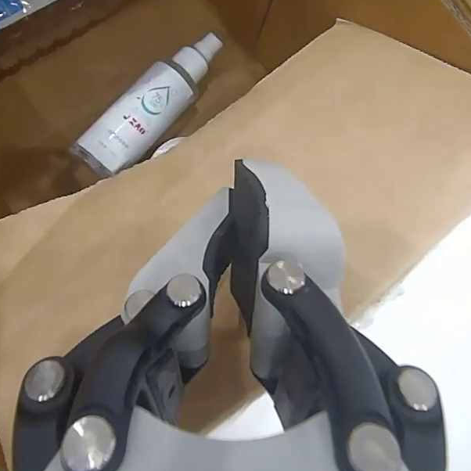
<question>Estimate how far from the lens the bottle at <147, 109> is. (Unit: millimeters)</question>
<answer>254</answer>
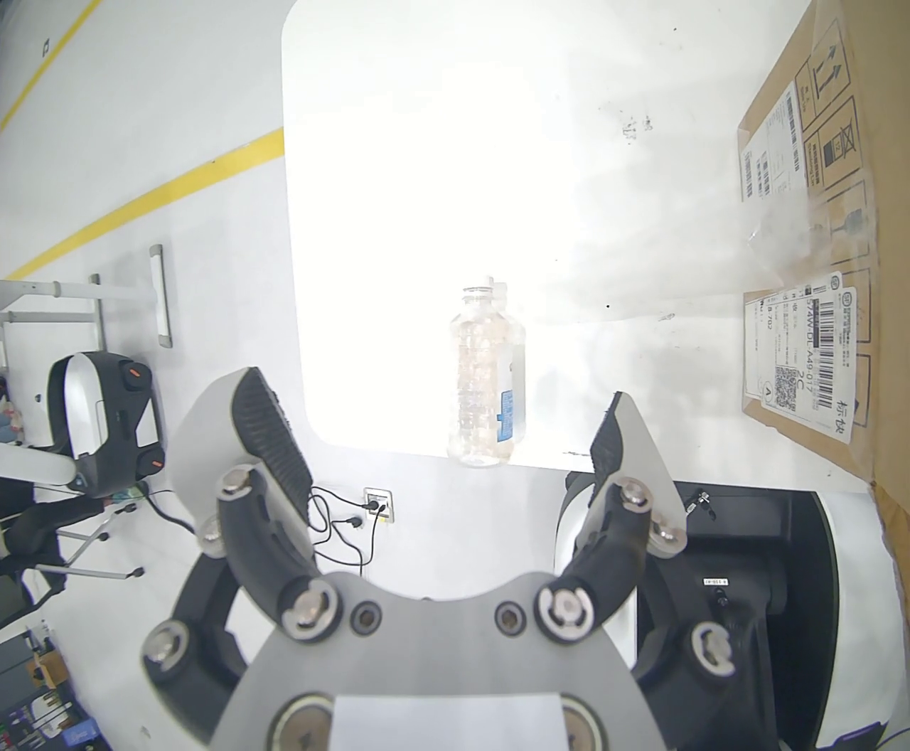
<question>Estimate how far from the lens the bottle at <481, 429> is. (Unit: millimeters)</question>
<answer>318</answer>
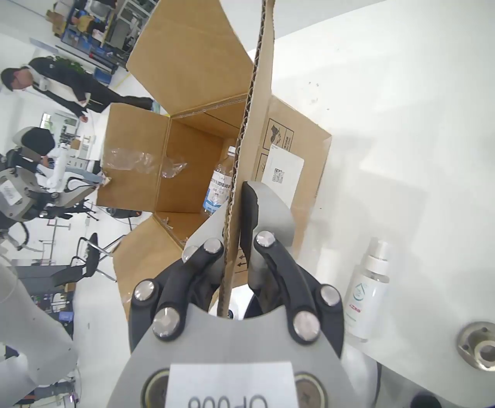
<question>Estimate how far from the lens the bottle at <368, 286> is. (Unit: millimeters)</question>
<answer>234</answer>
